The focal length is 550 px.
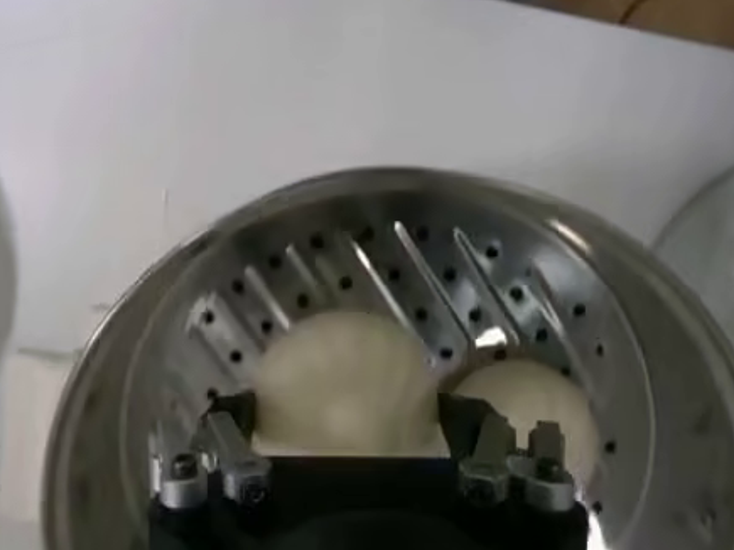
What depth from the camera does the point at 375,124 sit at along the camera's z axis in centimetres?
41.3

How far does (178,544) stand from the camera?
4.96 inches

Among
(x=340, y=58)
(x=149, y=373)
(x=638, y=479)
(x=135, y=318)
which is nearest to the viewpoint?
(x=135, y=318)

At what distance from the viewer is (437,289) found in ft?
0.938

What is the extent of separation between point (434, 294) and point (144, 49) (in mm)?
284

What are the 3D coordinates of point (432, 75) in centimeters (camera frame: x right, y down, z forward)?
(4.7, -14.7, 40.9)

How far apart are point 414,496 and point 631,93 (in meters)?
0.378

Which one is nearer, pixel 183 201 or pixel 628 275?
pixel 628 275

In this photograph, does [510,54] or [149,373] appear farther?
[510,54]

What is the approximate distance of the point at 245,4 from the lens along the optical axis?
39.1 cm

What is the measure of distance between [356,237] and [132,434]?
15.5 cm

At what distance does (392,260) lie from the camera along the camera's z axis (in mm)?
282

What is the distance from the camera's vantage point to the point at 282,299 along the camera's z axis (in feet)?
0.927

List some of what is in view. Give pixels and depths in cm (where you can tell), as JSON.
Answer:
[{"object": "shiny perforated basket", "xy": [122, 383], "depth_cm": 26.0}, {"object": "cream baozi", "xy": [341, 375]}]

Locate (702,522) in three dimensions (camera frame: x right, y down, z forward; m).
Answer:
(0.155, 0.115, 0.269)

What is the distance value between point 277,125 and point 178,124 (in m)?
0.075

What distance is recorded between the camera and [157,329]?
0.272 metres

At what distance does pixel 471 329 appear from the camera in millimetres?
291
